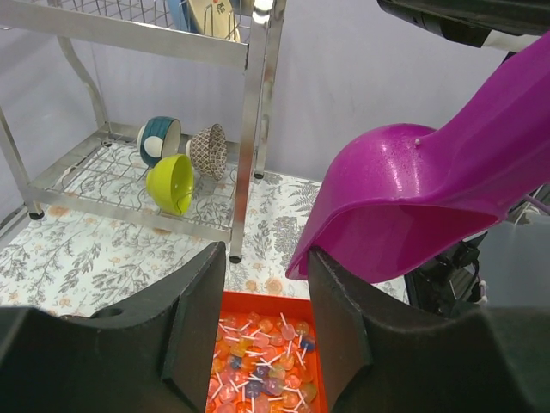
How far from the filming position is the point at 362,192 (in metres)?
0.11

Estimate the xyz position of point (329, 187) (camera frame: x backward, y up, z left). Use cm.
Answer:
(-13.0, 0.9, -2.4)

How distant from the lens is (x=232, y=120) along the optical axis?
2.618 ft

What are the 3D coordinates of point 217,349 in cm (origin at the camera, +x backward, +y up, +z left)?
(-47.7, -19.9, 7.2)

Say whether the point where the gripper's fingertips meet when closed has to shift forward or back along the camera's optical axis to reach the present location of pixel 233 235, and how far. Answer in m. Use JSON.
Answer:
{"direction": "forward", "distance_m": 0.420}

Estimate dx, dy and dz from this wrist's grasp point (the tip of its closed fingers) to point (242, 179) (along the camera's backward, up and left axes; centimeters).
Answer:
(-34.7, 6.2, 3.6)

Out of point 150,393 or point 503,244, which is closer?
point 150,393

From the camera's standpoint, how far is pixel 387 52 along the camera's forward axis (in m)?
0.67

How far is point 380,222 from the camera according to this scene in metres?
0.16

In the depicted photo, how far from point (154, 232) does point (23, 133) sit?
0.992 ft

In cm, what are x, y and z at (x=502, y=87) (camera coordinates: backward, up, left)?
(-8.2, 3.0, -5.8)

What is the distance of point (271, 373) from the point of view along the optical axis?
0.46m

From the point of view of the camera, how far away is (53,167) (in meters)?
0.63

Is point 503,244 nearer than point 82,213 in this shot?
No

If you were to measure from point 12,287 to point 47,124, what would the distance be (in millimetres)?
336

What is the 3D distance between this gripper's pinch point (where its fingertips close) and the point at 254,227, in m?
0.53

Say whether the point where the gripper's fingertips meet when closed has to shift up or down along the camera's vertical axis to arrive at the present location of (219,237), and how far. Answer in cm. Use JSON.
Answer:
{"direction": "down", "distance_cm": 2.8}

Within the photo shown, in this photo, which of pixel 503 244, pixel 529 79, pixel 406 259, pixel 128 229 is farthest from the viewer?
pixel 503 244

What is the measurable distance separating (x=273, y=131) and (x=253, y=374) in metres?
0.54

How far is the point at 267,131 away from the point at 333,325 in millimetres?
668

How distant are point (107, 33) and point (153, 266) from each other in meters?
0.36

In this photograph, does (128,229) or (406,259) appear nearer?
(406,259)

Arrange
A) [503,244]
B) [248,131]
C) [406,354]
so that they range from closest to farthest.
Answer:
[406,354] < [248,131] < [503,244]

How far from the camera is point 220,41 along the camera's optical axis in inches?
14.82

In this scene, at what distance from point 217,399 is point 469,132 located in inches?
17.59

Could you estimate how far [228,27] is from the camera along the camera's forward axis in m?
0.52

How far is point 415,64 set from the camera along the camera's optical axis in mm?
672
